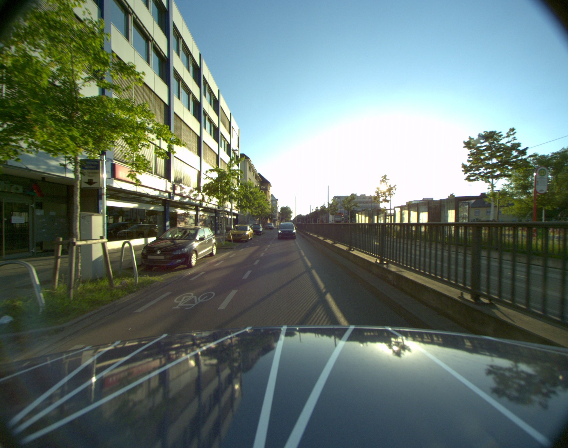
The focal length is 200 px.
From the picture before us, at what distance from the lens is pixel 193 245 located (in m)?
7.28

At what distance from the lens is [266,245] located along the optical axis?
50.1 ft

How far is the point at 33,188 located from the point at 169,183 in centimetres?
617

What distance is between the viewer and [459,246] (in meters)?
2.73

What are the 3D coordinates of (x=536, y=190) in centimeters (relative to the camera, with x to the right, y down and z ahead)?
(1084, -154, 860)

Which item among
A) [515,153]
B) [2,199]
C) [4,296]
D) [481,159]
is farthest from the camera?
[481,159]

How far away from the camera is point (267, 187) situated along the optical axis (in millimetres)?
63022

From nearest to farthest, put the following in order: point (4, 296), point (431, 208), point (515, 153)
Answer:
point (4, 296) → point (515, 153) → point (431, 208)

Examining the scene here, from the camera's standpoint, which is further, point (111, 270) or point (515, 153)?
point (515, 153)

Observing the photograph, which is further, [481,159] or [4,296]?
[481,159]

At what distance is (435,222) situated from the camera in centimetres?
1436

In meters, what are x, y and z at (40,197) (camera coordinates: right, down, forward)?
(-9.85, -1.14, 8.04)

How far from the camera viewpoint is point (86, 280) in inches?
194

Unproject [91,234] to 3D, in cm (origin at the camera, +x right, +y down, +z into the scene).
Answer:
(-893, 40, 920)

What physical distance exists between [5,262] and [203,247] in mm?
6806

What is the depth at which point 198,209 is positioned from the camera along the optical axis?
19.5 m

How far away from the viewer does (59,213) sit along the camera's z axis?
924cm

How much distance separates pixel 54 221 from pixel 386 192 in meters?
21.6

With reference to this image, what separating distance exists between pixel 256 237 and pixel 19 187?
1642 cm

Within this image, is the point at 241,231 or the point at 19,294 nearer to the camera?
the point at 19,294

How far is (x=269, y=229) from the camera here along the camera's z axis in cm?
4517

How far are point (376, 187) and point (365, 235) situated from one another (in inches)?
608

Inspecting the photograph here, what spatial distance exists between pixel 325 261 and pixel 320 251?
2.06 m
